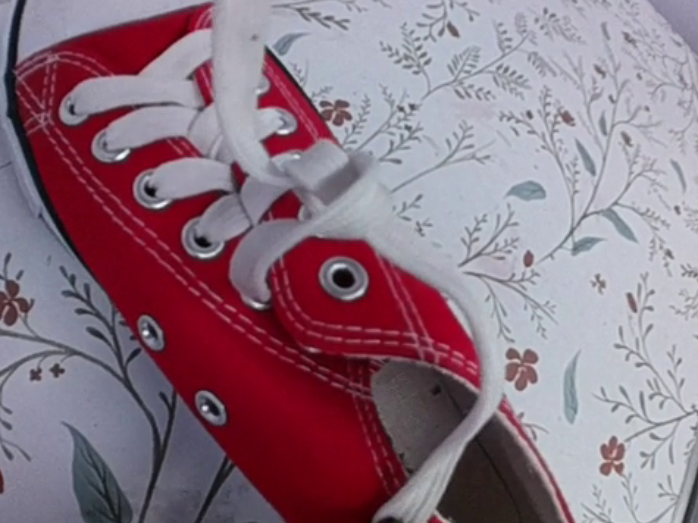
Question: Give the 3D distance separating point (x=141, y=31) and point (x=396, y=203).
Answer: 10.7 cm

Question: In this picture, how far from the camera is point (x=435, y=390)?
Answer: 10.2 cm

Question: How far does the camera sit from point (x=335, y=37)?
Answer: 20.8 cm

